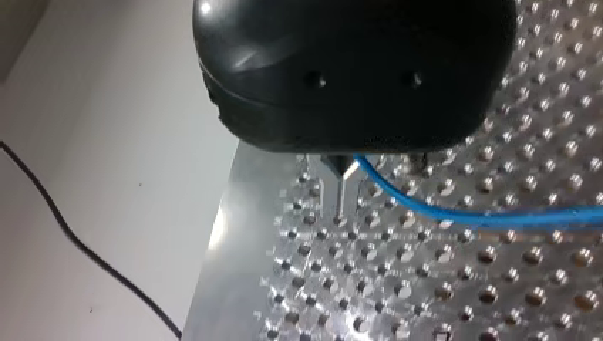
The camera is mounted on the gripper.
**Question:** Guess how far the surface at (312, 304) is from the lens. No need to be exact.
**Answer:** Around 24cm

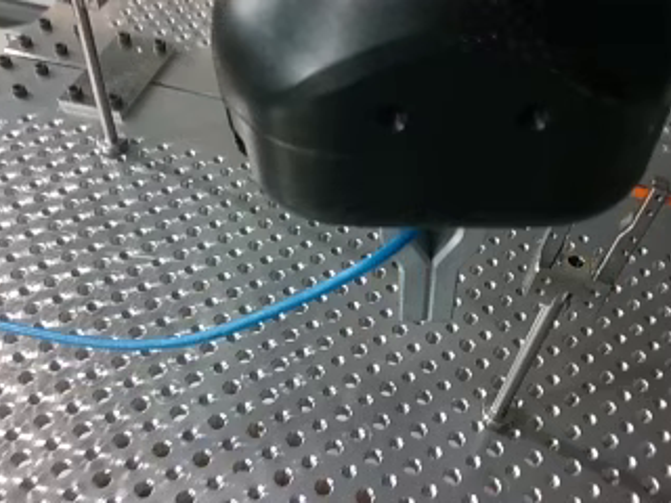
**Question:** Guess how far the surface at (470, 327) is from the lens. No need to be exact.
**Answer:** Around 37cm

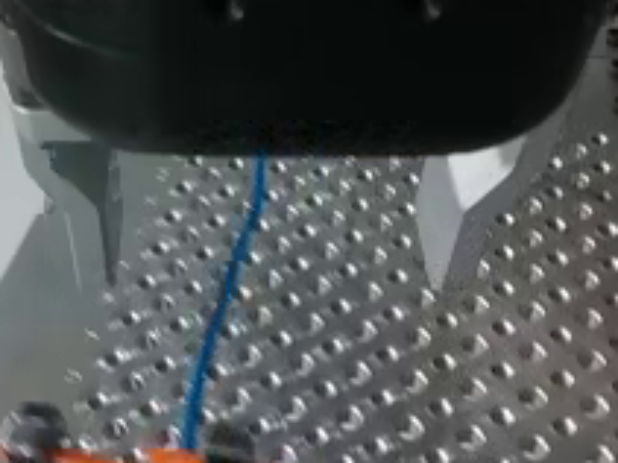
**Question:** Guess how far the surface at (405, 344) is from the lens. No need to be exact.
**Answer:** Around 34cm

